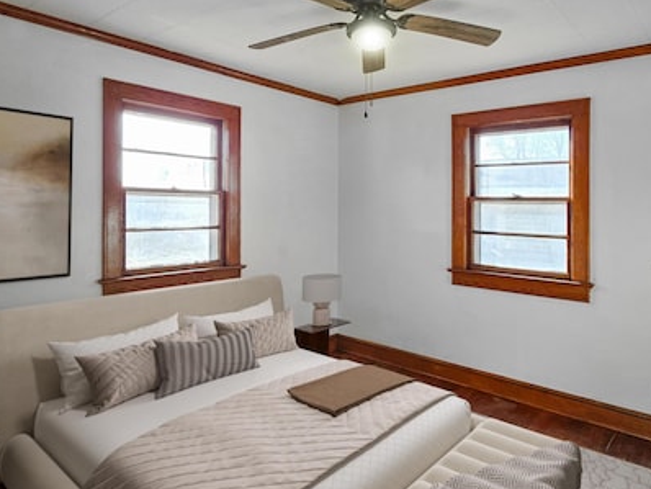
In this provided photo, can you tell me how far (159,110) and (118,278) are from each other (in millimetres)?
1322

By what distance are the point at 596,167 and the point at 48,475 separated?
3.89 m

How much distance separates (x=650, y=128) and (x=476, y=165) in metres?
1.38

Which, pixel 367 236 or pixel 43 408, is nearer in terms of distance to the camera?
pixel 43 408

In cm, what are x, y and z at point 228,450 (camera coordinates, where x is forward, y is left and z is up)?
(212, 42, -91)

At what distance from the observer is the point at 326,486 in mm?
1891

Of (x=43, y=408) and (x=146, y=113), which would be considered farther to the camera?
(x=146, y=113)

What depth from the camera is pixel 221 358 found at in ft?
10.3

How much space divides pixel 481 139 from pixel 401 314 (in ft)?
5.94

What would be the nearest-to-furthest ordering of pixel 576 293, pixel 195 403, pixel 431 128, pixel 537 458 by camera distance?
pixel 537 458, pixel 195 403, pixel 576 293, pixel 431 128

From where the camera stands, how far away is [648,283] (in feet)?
10.6

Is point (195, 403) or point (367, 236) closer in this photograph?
point (195, 403)

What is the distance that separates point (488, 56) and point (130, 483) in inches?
139

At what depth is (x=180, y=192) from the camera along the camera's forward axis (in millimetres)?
4072

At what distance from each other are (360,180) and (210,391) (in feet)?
9.49

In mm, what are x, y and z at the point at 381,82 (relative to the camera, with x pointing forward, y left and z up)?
(4581, -537, 1466)

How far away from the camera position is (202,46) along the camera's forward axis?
3.74 metres

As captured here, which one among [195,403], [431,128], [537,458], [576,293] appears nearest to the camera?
[537,458]

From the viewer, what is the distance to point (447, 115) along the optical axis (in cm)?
441

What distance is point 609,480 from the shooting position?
2688mm

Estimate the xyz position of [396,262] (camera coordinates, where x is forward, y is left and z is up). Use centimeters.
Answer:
(483, -72, -19)

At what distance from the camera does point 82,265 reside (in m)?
3.51

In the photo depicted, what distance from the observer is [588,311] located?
352 cm
